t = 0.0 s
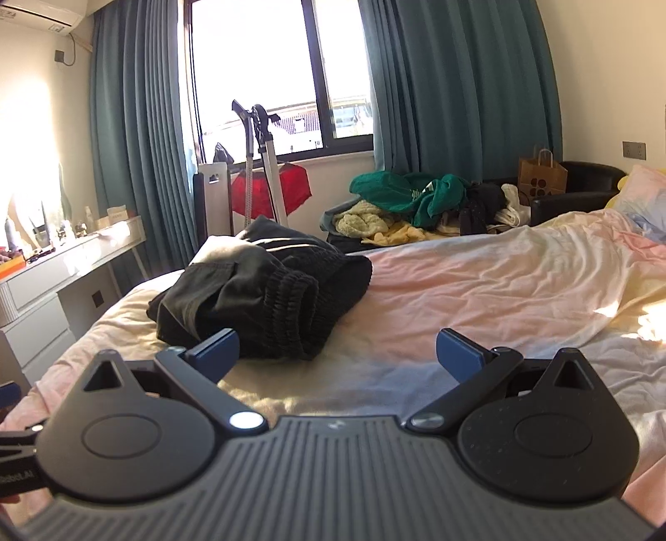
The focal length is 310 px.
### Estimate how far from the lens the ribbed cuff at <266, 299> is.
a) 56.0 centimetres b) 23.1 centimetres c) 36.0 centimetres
c

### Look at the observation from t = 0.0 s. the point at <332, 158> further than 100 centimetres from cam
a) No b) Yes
b

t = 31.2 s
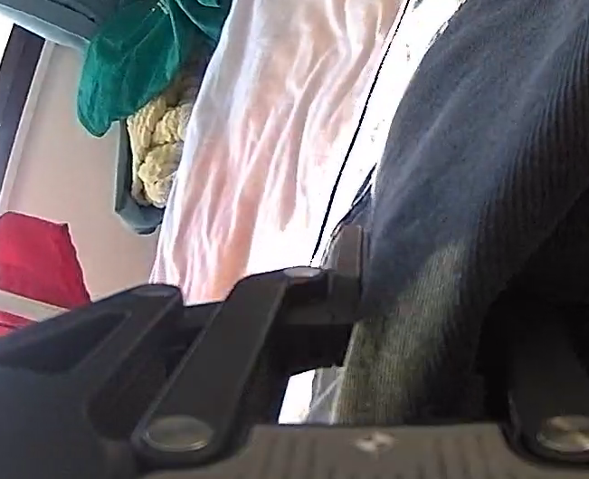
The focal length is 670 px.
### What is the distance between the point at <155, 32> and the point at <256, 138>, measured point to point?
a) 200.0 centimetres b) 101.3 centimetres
b

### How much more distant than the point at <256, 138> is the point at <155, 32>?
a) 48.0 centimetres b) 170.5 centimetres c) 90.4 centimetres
c

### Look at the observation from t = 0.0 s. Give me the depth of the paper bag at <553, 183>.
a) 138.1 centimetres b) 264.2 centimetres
a

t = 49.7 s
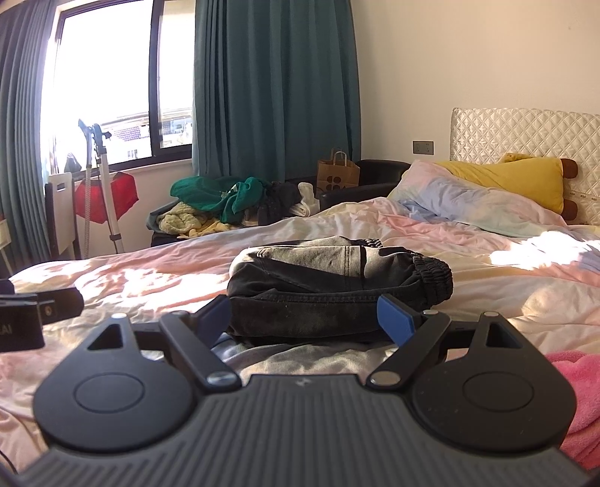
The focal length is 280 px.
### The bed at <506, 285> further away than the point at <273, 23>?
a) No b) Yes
a

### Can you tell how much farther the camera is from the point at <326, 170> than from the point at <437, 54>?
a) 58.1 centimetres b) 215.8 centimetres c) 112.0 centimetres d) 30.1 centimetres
a

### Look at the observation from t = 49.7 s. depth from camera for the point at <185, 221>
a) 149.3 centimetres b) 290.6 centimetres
a

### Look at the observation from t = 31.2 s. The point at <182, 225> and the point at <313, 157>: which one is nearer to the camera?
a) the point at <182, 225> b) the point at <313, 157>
b

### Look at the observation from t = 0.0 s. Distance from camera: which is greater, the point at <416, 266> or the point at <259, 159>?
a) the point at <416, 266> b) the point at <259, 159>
b

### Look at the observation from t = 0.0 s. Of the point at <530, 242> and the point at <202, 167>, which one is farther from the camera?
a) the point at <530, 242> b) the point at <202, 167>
b

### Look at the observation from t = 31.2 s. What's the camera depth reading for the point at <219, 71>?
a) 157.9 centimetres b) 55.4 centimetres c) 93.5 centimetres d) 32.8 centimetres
b

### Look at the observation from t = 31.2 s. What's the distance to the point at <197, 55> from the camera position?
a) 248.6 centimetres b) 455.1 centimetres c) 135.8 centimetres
c

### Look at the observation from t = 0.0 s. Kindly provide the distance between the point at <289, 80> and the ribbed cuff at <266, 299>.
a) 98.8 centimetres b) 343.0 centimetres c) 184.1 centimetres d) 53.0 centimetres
c

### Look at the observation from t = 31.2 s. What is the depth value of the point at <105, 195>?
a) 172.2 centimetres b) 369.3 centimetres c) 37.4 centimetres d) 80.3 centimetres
a

